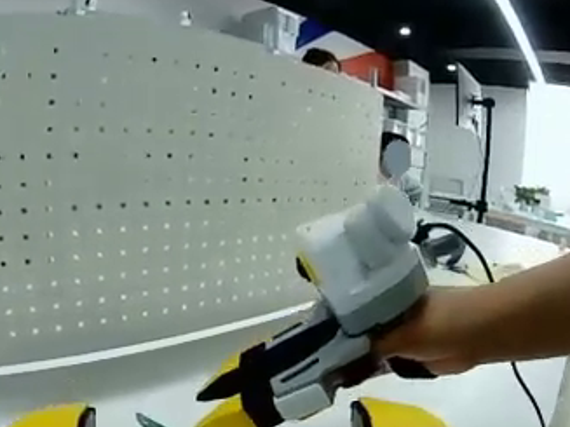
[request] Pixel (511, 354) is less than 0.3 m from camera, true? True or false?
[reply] True.
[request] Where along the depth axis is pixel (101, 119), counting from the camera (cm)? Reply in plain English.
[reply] Looking through the camera, pixel (101, 119) is about 32 cm away.
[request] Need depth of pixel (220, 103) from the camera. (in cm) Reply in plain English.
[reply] In camera coordinates, pixel (220, 103) has a depth of 41 cm.
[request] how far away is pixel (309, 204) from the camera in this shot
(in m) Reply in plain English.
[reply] Measured from the camera, pixel (309, 204) is 0.54 m away.
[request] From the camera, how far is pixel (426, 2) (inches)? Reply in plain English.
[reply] Along the camera's viewing axis, pixel (426, 2) is 135 in out.
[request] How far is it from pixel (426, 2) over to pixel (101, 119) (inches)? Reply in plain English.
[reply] Taking depth into account, pixel (426, 2) and pixel (101, 119) are 168 in apart.
